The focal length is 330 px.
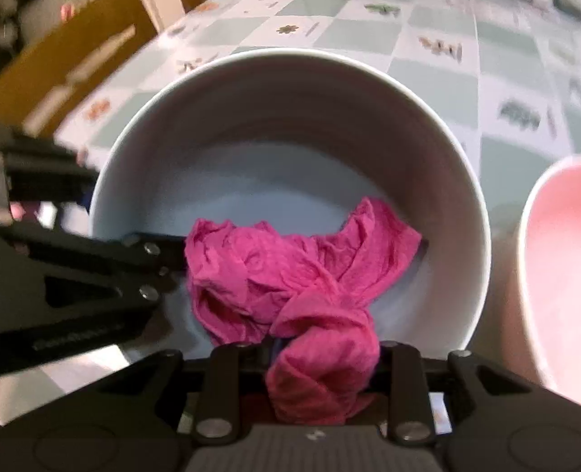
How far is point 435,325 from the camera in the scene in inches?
4.78

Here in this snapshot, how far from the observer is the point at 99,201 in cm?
13.4

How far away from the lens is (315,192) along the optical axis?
0.514 feet

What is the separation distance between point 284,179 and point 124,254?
0.080 m

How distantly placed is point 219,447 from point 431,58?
400mm

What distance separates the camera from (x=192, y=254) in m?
0.136

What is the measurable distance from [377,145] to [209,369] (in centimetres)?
10.3

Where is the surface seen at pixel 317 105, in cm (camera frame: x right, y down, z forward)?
(1.0, -5.1, 12.4)

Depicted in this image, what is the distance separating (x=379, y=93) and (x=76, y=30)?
0.592 metres

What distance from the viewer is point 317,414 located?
3.26 inches

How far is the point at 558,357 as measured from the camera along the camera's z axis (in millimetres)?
146

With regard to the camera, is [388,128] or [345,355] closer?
[345,355]

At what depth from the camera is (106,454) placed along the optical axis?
0.044 meters

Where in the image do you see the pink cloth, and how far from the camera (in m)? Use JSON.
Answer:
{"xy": [301, 264], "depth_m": 0.140}

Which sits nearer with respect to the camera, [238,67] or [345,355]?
[345,355]

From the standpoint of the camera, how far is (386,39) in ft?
1.166

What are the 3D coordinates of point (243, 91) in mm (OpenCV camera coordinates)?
(-19, -55, 120)

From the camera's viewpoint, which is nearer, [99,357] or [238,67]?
[238,67]
